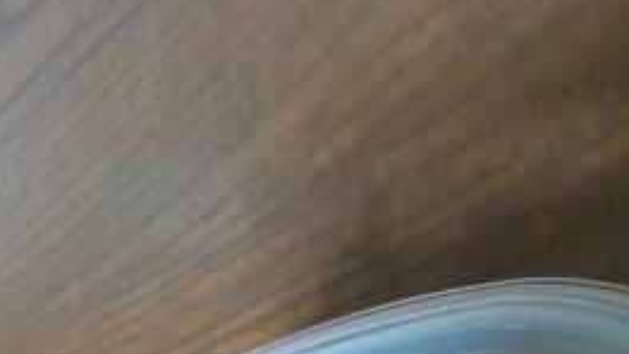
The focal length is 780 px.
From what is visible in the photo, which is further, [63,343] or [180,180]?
[63,343]

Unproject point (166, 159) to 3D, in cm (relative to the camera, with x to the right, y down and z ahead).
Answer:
(-4.6, -0.5, 25.7)

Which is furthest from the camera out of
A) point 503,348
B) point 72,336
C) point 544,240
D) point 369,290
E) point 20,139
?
point 20,139

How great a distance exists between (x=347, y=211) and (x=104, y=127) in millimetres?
117

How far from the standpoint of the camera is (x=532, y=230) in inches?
6.47

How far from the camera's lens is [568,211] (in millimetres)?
159

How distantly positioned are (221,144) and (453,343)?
155mm

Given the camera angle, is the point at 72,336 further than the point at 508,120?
Yes

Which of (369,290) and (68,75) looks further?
(68,75)

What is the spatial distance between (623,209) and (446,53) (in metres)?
0.06

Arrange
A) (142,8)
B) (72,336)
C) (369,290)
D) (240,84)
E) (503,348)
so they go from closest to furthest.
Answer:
(503,348), (369,290), (240,84), (142,8), (72,336)

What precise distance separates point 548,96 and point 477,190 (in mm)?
26

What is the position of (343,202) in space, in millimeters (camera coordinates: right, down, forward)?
(8, 7, 203)

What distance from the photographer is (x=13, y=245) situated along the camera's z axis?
12.99 inches

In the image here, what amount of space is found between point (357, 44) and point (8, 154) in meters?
0.19

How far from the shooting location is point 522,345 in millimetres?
86

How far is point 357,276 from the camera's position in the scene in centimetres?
19.9

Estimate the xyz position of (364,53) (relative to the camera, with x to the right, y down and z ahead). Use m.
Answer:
(0.013, -0.031, 0.200)

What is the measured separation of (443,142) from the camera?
0.18 metres

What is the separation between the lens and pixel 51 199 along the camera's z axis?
1.011 feet

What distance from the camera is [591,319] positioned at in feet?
0.26

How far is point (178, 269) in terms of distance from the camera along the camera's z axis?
0.828 feet

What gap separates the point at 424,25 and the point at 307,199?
2.23 inches
